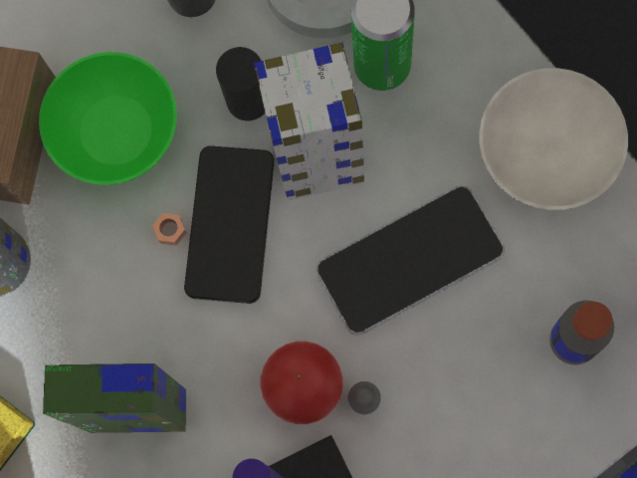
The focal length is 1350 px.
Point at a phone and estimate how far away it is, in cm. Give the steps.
Location: (229, 224)
Endpoints: (221, 301), (237, 148)
Size in the image = √((237 - 221)² + (301 - 148)²) = 154 px
True size ≈ 14.2 cm
Depth = focal length · true size / size in the image = 1350 · 14.2 / 154 = 124.5 cm
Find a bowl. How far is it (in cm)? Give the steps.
Location: (553, 138)
Endpoints: (480, 138), (627, 138)
Size in the image = 627 - 480 = 147 px
True size ≈ 12.9 cm
Depth = focal length · true size / size in the image = 1350 · 12.9 / 147 = 118.5 cm
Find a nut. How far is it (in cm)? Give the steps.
Location: (162, 222)
Endpoints: (163, 213), (175, 244)
Size in the image = √((175 - 163)² + (244 - 213)²) = 33 px
True size ≈ 3.1 cm
Depth = focal length · true size / size in the image = 1350 · 3.1 / 33 = 126.8 cm
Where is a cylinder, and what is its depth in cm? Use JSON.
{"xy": [240, 83], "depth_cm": 116.6}
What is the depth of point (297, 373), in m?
1.124
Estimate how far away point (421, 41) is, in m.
1.254
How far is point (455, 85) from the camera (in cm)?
124.3
